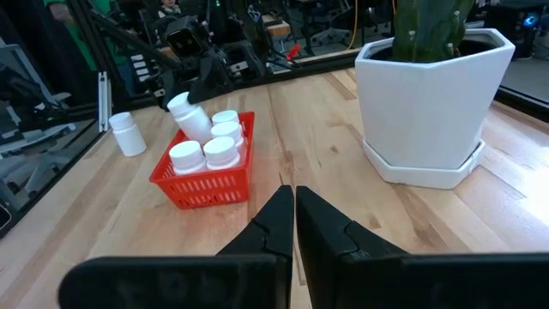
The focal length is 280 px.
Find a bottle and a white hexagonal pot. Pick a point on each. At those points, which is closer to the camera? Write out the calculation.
Bottle: pixel (126, 132), depth ≈ 47.3 cm
White hexagonal pot: pixel (425, 99), depth ≈ 24.5 cm
Depths: 24.5 < 47.3
Closer to the camera: white hexagonal pot
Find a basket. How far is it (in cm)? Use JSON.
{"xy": [210, 188], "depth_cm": 31.5}
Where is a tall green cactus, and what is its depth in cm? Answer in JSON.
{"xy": [430, 20], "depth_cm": 24.4}
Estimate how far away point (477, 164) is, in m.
0.306
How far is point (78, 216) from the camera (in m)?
0.367
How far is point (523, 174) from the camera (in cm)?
29.3
